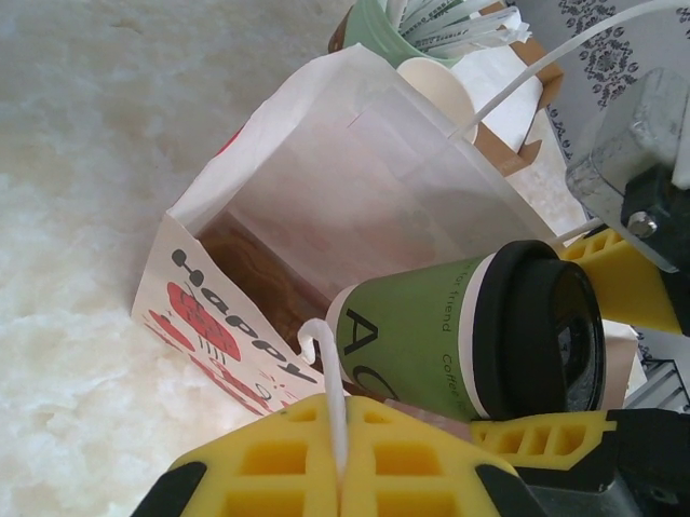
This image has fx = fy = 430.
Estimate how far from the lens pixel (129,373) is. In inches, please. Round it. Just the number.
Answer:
13
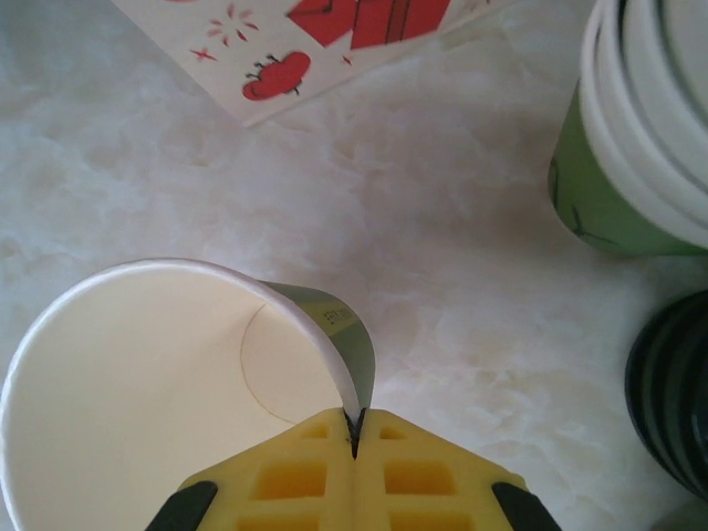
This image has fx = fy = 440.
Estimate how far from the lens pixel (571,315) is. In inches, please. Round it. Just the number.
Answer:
8
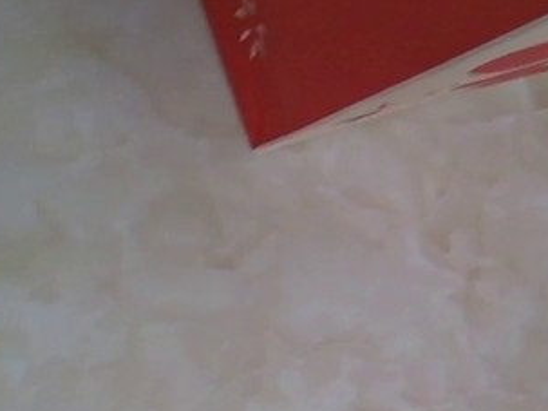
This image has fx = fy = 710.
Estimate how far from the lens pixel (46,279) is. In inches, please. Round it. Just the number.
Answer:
9
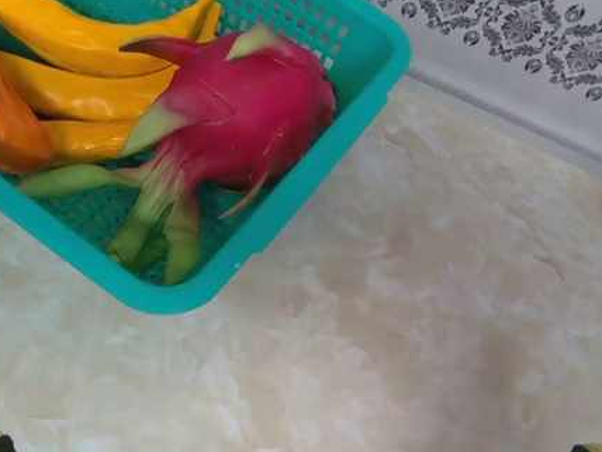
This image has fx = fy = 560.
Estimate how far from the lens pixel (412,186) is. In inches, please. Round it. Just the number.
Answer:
18
